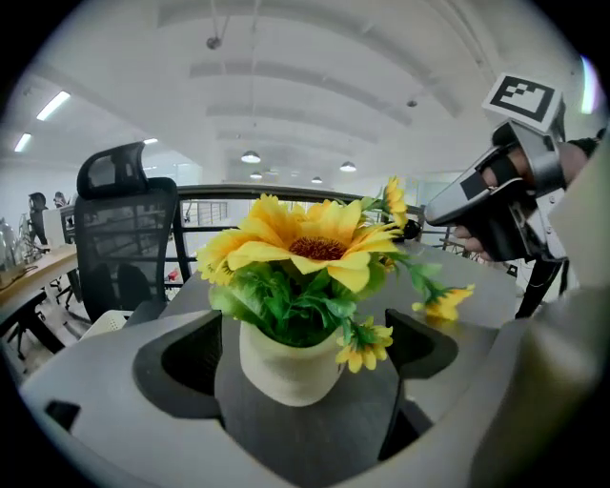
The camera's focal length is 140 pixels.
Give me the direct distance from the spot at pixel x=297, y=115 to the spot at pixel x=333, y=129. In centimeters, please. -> approx. 124.3 centimeters
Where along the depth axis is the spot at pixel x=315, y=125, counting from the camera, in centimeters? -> approx. 378.8 centimeters
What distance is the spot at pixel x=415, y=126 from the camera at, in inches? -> approx. 120.9 inches
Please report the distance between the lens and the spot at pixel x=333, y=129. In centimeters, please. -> approx. 393.6 centimeters
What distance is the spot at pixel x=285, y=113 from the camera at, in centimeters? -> approx. 327.2 centimeters
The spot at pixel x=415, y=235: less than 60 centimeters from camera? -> no
